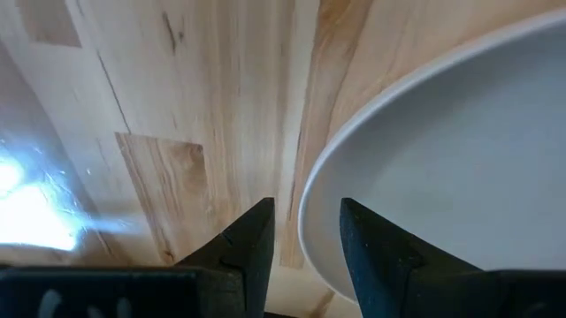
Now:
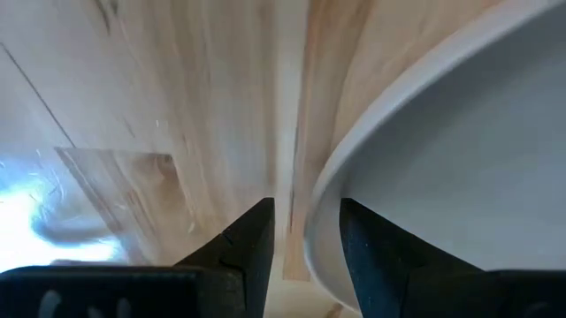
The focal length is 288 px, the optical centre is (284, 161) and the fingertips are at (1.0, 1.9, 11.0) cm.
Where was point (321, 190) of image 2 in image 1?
[315, 180]
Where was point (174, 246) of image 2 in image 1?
[191, 225]
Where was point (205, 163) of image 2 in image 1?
[227, 155]
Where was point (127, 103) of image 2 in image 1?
[177, 103]
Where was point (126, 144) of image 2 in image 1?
[169, 134]
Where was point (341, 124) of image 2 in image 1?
[332, 130]
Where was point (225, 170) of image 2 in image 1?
[242, 162]
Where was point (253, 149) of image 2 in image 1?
[265, 146]
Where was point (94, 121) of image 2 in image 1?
[149, 114]
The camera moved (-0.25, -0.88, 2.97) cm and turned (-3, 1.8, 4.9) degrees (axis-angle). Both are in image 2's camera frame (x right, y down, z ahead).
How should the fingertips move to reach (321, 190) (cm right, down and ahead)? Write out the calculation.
In image 1: (315, 180)
Lens distortion: small
With the camera's turn undone = (315, 180) rotated by (3, -1.8, -4.9) degrees = (307, 163)
Disparity in y = 163 - 190 = -27 px
Pixels from centre = 163 - 161 = 2 px
Depth = (focal length · move down - pixels from centre · move ahead) / disparity = (288 · (-0.88) - 2 · 2.97) / (-27) = (-253.44 - 5.94) / (-27) = -259.38 / (-27) = 9.6 cm
Right of the camera = (x - centre x) · depth / focal length = (321 - 284) · 9.6 / 288 = 1.2 cm
Down from the camera = (y - centre y) · depth / focal length = (190 - 161) · 9.6 / 288 = 1.0 cm
Offset = (right, down, depth) - fingertips = (1.2, 1.0, 9.6) - (1.0, 1.9, 11.0) = (0.2, -0.9, -1.4) cm
Would the fingertips close on that exact spot? maybe
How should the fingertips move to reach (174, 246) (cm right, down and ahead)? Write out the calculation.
In image 1: (191, 225)
Lens distortion: small
With the camera's turn undone = (191, 225) rotated by (3, -1.8, -4.9) degrees = (187, 218)
Disparity in y = 218 - 246 = -28 px
Pixels from centre = 218 - 161 = 57 px
Depth = (focal length · move down - pixels from centre · move ahead) / disparity = (288 · (-0.88) - 57 · 2.97) / (-28) = (-253.44 - 169.29) / (-28) = -422.73 / (-28) = 15.1 cm
Right of the camera = (x - centre x) · depth / focal length = (174 - 284) · 15.1 / 288 = -5.8 cm
Down from the camera = (y - centre y) · depth / focal length = (246 - 161) · 15.1 / 288 = 4.5 cm
Offset = (right, down, depth) - fingertips = (-5.8, 4.5, 15.1) - (1.0, 1.9, 11.0) = (-6.8, 2.6, 4.1) cm
Would the fingertips close on that exact spot? no
